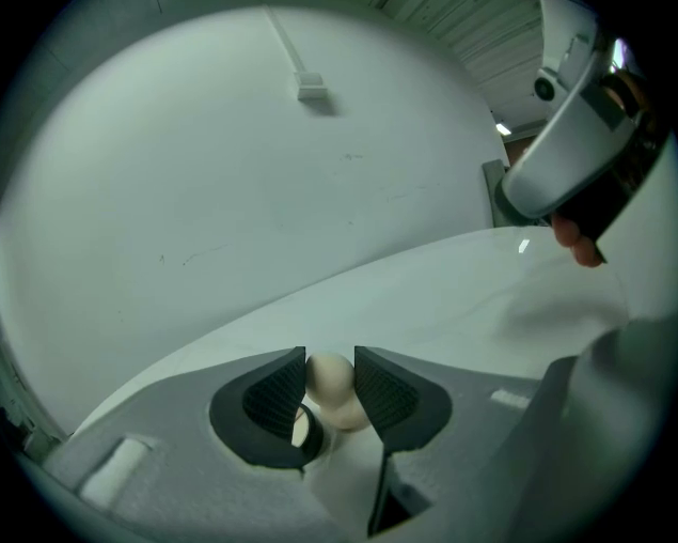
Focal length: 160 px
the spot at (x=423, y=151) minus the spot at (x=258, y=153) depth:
187 mm
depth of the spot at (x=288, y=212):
379 mm
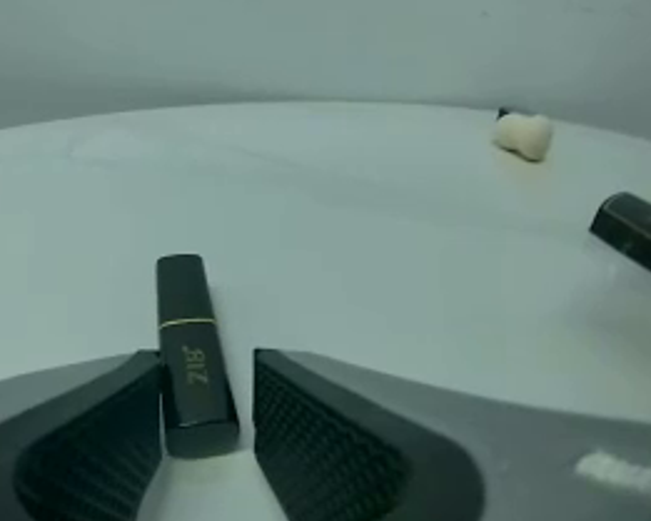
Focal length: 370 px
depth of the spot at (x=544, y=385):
148 mm
